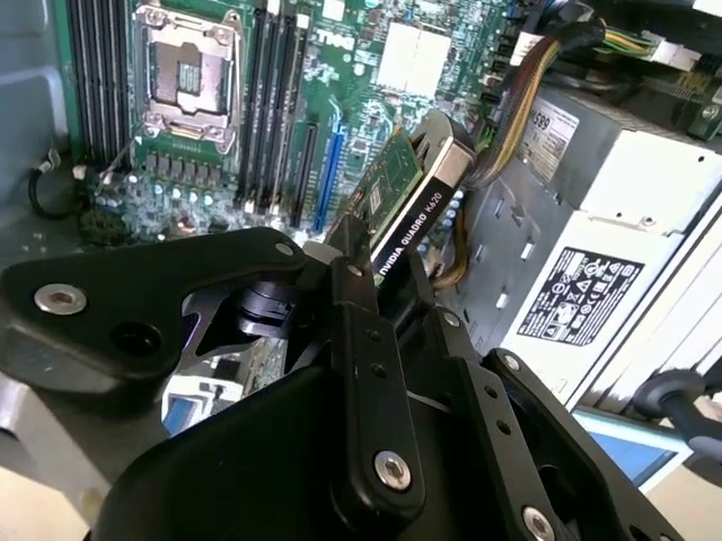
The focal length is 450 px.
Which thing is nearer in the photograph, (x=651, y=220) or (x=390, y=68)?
(x=651, y=220)

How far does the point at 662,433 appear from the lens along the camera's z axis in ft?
1.731

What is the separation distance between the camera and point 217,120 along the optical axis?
340 mm

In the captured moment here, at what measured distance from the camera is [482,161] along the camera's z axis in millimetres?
287

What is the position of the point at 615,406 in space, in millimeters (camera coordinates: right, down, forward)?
(312, 167, 540)

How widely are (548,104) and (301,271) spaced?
0.812ft

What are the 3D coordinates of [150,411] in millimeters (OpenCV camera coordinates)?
(-31, 21, 67)

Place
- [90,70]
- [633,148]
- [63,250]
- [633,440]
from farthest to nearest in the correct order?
[633,440]
[63,250]
[90,70]
[633,148]

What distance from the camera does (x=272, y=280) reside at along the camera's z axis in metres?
0.102

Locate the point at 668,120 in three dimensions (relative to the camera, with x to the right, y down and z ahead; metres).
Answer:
(0.176, -0.086, 0.252)

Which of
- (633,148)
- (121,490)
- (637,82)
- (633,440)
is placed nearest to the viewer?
(121,490)

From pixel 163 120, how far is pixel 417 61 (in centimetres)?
19.8

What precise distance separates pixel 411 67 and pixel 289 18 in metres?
0.091

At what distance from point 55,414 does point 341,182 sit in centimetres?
32.7

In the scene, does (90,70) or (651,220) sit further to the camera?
(90,70)

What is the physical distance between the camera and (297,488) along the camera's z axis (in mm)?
62

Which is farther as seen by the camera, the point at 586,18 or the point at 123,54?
the point at 123,54

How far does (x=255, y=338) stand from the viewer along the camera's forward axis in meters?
0.107

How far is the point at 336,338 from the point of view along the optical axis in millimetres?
91

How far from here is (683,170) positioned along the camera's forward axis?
222mm

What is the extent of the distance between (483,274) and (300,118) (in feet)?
0.601

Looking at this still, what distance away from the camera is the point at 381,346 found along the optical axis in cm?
9.0

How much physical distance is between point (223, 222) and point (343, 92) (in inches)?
5.97
